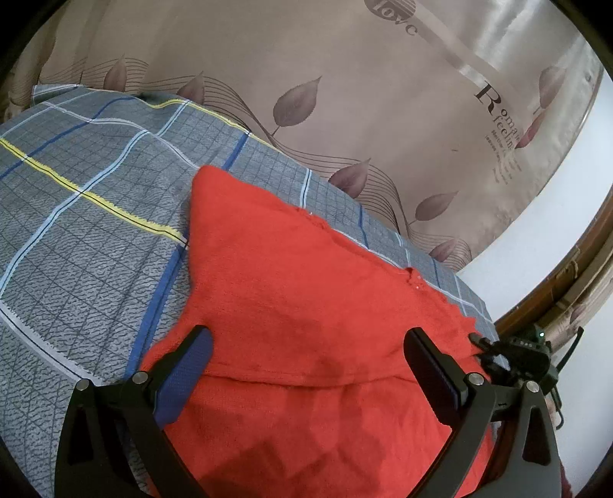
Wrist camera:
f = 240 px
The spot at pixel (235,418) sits 90mm from the camera.
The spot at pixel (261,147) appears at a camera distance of 300mm.
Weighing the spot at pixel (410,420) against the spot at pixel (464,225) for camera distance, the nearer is the spot at pixel (410,420).
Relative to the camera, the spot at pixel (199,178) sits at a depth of 158mm.
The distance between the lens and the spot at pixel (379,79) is 249mm.
